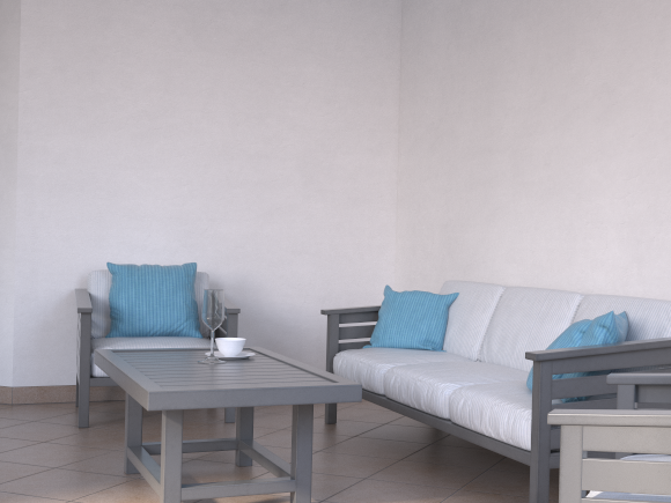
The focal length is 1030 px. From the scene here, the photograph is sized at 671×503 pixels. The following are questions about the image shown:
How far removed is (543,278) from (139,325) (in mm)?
2157

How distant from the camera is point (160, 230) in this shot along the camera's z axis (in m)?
6.11

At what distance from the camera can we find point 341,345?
5415mm

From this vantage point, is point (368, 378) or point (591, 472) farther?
point (368, 378)

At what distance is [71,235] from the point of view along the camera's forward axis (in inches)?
234

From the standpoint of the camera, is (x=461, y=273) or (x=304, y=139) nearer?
(x=461, y=273)

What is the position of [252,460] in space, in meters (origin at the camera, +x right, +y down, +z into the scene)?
(-0.35, 0.90, 4.46)

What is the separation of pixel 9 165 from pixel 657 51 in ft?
11.8

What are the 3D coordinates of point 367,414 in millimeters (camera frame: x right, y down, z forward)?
(178, 904, 5688)

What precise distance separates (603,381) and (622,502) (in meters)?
1.42

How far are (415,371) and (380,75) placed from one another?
269cm

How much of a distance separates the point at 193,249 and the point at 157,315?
70 cm

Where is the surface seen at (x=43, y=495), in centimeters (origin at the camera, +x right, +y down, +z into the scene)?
(-106, 89, 383)

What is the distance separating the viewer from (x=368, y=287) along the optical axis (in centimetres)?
656

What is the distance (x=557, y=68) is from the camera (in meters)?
4.84

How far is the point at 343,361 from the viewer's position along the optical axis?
5173 mm

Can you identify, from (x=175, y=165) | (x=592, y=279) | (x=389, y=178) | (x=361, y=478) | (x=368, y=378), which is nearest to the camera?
(x=361, y=478)

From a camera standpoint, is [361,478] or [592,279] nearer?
[361,478]

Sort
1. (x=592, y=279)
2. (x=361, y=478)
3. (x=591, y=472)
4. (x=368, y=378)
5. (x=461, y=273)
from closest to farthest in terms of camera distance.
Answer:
1. (x=591, y=472)
2. (x=361, y=478)
3. (x=592, y=279)
4. (x=368, y=378)
5. (x=461, y=273)

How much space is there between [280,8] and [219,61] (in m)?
0.52

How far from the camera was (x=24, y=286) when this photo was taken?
5.86 meters

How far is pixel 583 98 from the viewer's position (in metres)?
4.63

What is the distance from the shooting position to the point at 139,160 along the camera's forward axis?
606 centimetres
